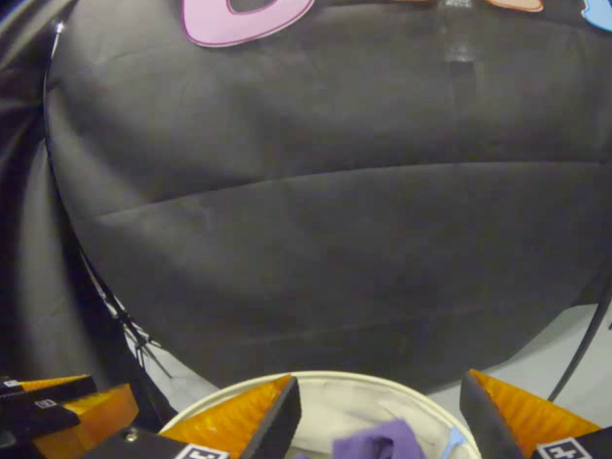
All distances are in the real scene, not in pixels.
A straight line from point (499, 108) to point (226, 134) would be 475 millimetres long.
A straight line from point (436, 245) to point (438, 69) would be 364 millimetres long.
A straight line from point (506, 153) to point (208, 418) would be 587 millimetres long.
